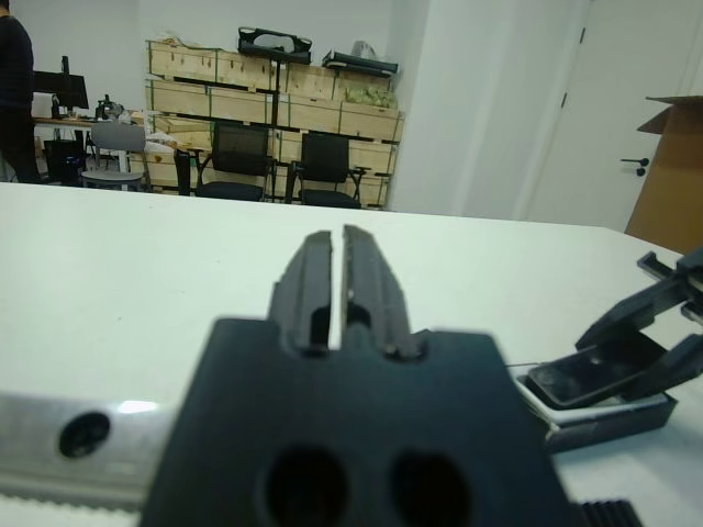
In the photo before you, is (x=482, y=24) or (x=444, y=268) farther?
(x=482, y=24)

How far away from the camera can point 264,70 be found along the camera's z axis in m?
2.962

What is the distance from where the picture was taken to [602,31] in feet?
7.864

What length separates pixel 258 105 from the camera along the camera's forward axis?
9.938ft

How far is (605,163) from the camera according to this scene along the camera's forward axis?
2.366 metres

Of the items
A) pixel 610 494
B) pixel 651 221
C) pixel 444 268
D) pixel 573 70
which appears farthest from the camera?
pixel 573 70

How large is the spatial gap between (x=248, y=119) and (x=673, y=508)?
134.99 inches

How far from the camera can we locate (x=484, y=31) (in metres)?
2.690

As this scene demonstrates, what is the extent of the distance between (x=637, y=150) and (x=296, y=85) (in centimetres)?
273.9

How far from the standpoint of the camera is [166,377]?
0.199 m

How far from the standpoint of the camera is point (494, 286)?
1.385 ft

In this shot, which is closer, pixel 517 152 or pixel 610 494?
pixel 610 494

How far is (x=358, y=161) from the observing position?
327.3cm

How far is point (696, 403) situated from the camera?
23.5 centimetres

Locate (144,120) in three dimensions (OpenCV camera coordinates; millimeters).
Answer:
(-1735, -1323, 2929)

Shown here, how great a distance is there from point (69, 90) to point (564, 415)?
13.466 ft

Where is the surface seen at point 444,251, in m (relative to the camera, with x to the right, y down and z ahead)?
(0.177, -0.022, 0.526)

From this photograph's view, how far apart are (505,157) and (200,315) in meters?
3.450

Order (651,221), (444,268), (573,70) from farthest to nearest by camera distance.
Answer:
(573,70) → (651,221) → (444,268)

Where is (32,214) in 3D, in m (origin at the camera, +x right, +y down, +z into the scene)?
(-0.408, -0.069, 0.428)

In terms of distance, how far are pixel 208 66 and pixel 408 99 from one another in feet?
6.009

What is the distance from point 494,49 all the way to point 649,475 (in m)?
3.442
